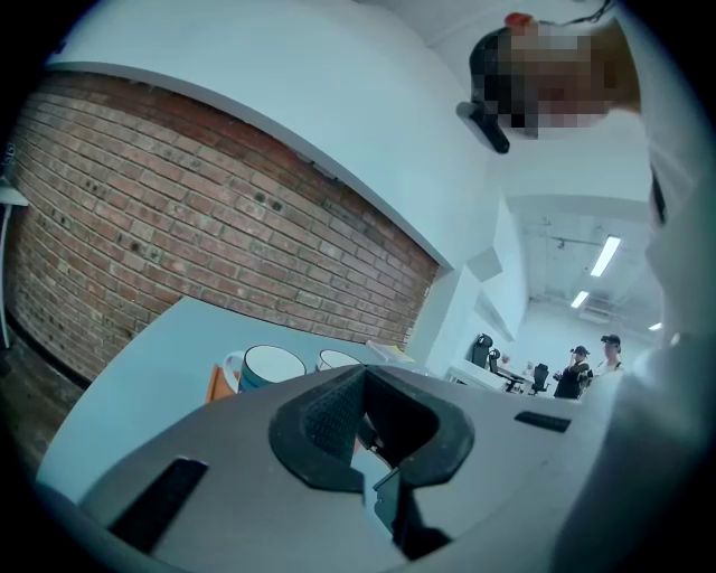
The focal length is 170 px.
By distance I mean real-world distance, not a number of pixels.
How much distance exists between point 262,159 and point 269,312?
23.38 inches

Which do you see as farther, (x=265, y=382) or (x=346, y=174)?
(x=346, y=174)

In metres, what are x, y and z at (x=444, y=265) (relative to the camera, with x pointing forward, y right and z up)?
(1.056, 0.558, 0.132)

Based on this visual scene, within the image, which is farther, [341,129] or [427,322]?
[427,322]

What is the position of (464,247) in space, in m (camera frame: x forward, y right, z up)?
(1.020, 0.698, 0.254)

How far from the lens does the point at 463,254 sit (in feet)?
3.33

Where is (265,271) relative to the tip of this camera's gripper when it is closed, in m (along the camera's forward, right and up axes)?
(0.482, -0.369, 0.108)

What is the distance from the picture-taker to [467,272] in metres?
1.04

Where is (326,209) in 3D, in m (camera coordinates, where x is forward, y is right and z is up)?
(0.665, -0.145, 0.318)

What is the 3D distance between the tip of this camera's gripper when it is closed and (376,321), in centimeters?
84.6

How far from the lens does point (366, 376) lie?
3.99 inches

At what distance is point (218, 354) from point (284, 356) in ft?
0.92

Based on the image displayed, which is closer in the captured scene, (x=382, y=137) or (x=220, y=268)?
(x=220, y=268)

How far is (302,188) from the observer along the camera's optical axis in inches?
23.47

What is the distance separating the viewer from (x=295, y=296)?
2.211ft

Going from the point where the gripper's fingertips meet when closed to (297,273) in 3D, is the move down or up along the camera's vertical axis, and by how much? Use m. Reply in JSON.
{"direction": "up", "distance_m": 0.102}

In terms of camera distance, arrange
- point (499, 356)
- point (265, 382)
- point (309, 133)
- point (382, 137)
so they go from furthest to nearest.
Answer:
point (499, 356) → point (382, 137) → point (309, 133) → point (265, 382)

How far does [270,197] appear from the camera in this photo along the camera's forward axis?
21.37 inches

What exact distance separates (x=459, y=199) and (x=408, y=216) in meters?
0.52

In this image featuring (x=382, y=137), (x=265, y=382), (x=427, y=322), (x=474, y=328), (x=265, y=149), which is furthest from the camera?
(x=474, y=328)

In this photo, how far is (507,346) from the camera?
3700mm

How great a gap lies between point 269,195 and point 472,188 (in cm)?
131.3

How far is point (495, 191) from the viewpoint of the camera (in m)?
0.97

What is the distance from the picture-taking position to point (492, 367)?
206.8cm

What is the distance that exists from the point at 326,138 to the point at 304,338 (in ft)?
2.51

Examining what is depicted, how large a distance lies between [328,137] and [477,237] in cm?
102.8

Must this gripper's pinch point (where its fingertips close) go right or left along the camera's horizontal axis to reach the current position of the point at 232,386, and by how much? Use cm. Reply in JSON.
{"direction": "left", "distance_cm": 17.7}
